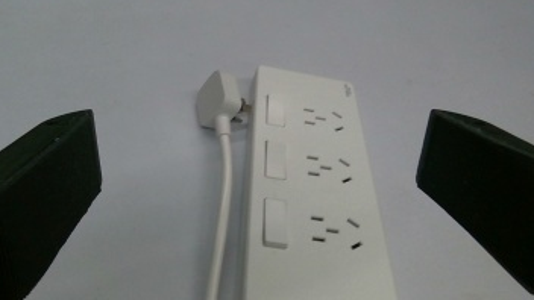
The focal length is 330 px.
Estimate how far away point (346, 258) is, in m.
0.19
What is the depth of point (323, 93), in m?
0.27
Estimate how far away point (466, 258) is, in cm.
22.9
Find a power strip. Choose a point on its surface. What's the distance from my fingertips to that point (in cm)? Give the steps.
Where the fingertips would meet: pixel (266, 124), depth: about 11.2 cm
Power strip: pixel (316, 253), depth: about 18.8 cm
Ahead = object depth - fingertip depth = 18.8 - 11.2 = 7.6 cm
Right of the fingertips: about 3.6 cm
Down from the fingertips: about 7.6 cm
Distance = sqrt(ahead^2 + right^2 + down^2) = sqrt(7.6^2 + 3.6^2 + 7.6^2) = 11.3 cm
